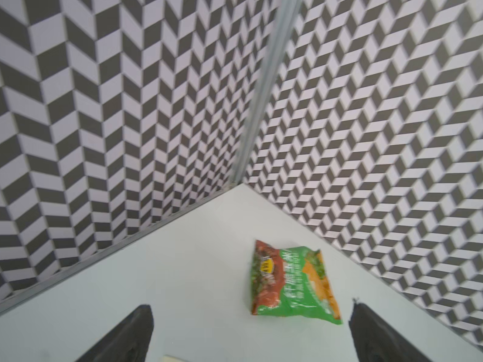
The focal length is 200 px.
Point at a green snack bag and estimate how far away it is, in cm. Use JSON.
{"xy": [291, 290], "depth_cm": 31.8}
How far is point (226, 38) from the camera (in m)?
0.34
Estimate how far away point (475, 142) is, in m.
0.33
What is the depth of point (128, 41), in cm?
22.7
